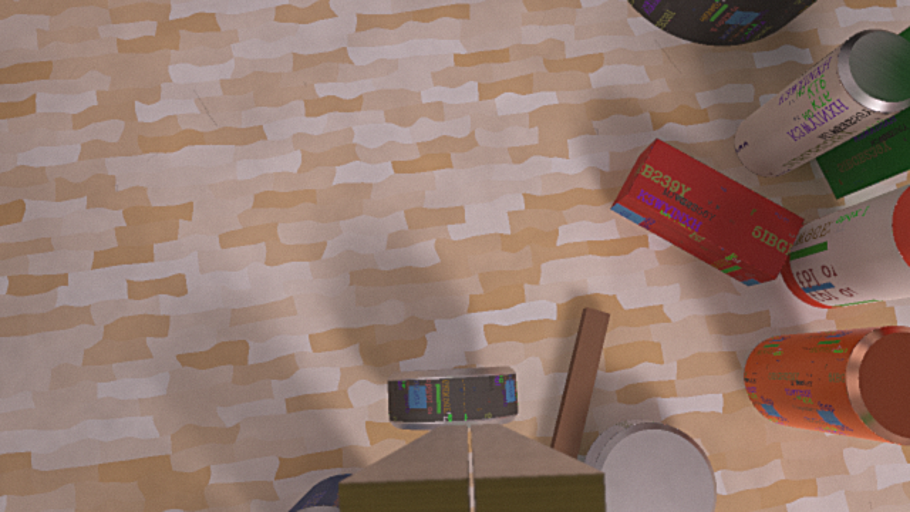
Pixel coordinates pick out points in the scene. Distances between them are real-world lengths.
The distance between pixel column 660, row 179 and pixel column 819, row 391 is 170 millimeters.
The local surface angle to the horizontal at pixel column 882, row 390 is 0°.
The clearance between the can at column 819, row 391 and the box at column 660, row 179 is 41 millimeters.
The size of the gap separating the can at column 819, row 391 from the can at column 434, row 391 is 174 millimeters.
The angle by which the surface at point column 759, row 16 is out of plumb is 5°.
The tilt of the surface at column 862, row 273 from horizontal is 90°.
